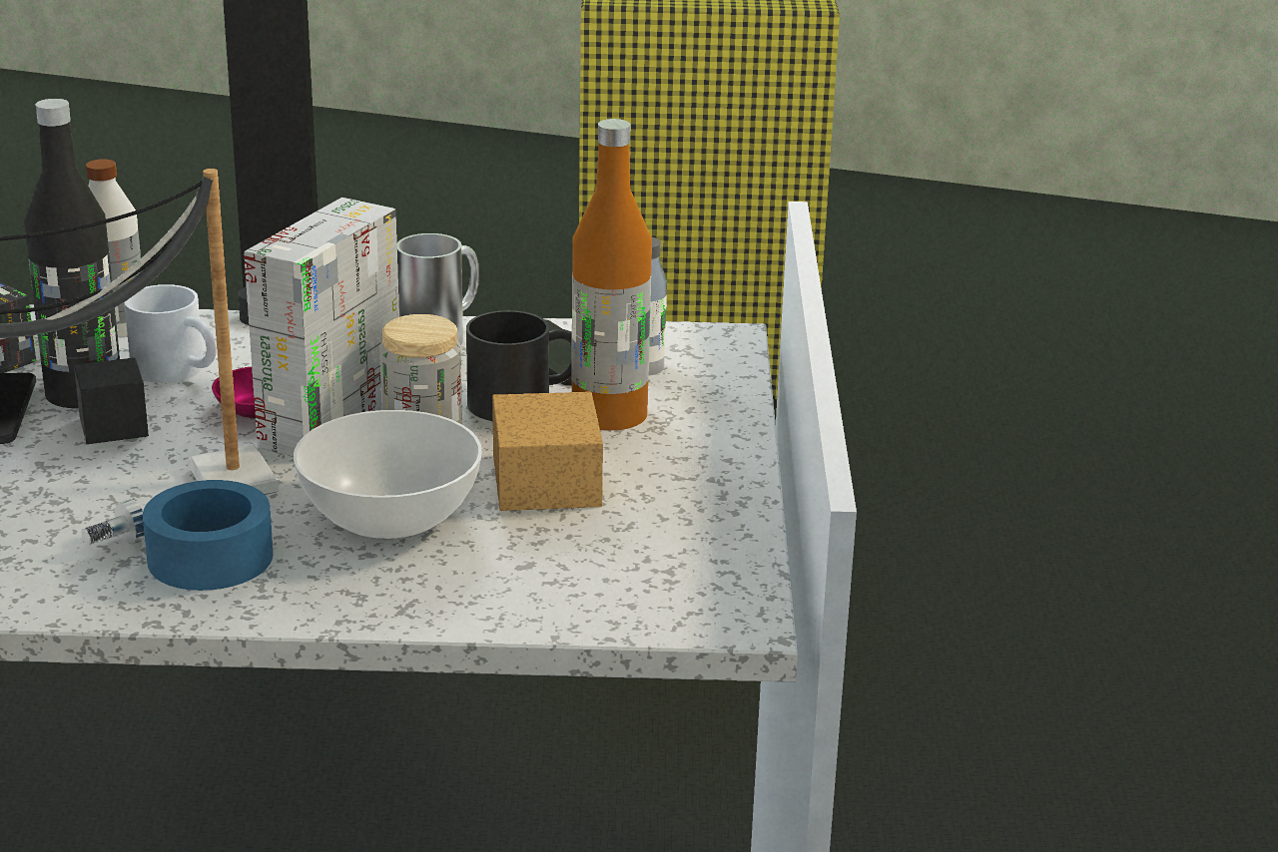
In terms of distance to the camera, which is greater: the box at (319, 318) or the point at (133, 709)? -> The point at (133, 709) is the more distant one.
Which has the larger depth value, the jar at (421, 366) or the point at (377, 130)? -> Looks like the point at (377, 130).
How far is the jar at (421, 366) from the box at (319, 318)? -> My estimate is 0.10 m.
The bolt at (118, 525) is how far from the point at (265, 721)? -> ~1.13 m
